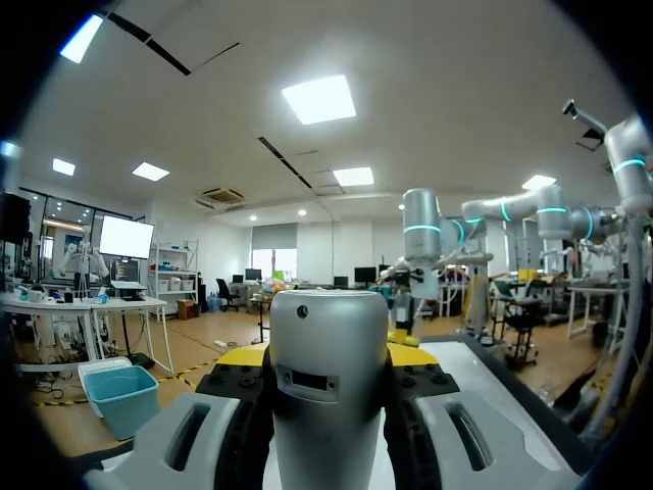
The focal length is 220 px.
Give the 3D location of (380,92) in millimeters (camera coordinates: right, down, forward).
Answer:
(455, -1508, 1582)

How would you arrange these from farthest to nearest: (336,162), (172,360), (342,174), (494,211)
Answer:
(342,174) → (336,162) → (172,360) → (494,211)

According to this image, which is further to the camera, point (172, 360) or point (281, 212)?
point (281, 212)

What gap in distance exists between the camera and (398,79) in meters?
1.376

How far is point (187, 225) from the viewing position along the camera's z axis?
431.2cm

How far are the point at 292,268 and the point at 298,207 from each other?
5.581 feet

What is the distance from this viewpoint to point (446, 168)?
9.594 ft

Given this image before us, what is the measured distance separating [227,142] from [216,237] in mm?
3596

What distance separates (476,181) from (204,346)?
16.768ft

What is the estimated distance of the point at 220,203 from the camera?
4.385m

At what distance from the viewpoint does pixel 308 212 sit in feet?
16.513

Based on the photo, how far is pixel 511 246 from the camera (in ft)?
13.918

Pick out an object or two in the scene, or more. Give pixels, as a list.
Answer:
- probe (329, 409)

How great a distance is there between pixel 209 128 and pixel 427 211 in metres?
2.528

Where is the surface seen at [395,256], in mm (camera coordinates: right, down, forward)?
(1556, 96, 5123)

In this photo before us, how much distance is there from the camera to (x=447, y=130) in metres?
1.995

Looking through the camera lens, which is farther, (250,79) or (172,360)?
(172,360)

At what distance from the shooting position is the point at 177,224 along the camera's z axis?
13.268 ft
